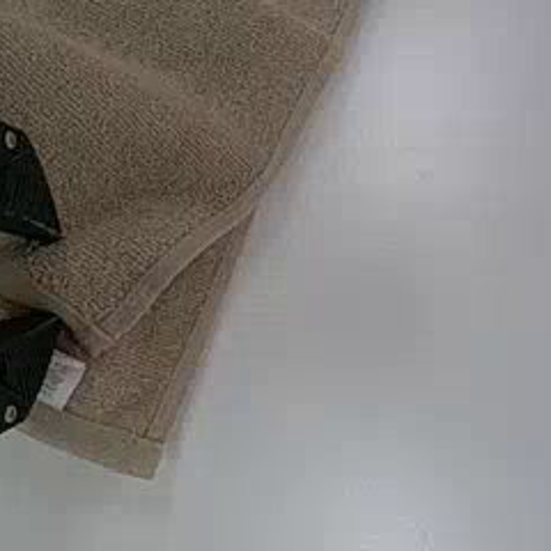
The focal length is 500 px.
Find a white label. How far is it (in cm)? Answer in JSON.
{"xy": [60, 379], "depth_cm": 19.9}
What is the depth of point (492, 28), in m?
0.333
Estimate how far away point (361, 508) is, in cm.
23.2
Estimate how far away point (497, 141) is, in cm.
31.2
